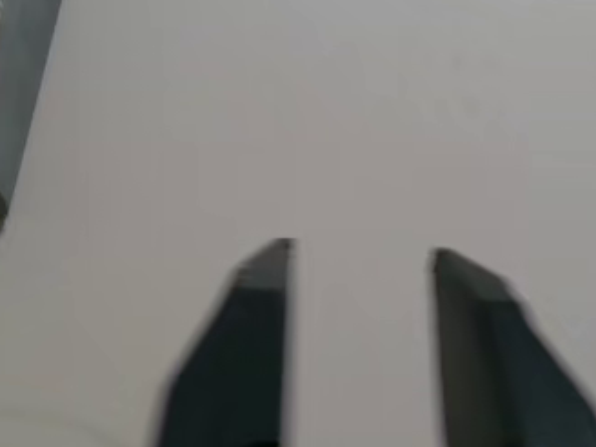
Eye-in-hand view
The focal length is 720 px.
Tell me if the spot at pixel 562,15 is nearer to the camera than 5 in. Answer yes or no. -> no
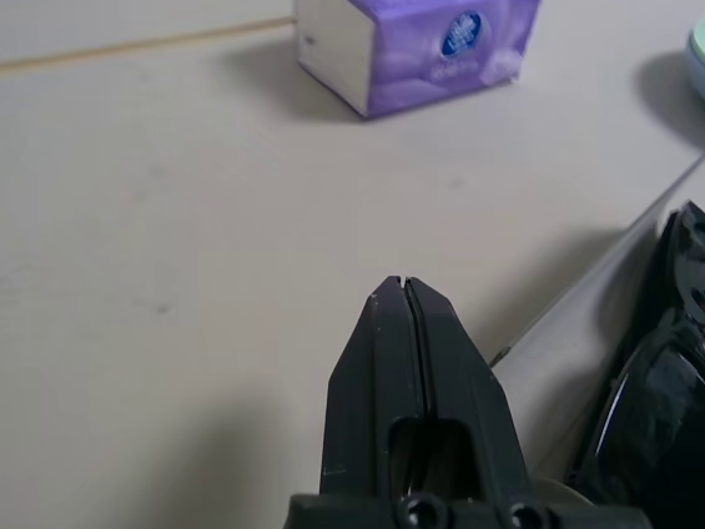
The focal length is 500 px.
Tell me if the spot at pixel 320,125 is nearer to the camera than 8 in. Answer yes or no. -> no
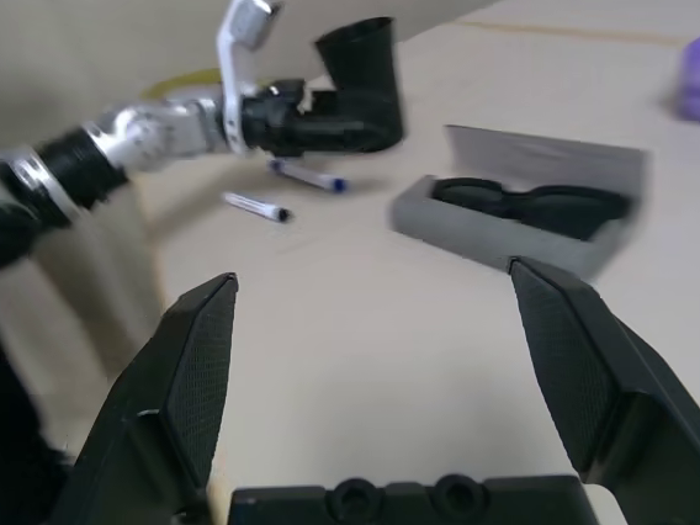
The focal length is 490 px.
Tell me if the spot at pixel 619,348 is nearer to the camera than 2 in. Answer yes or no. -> no
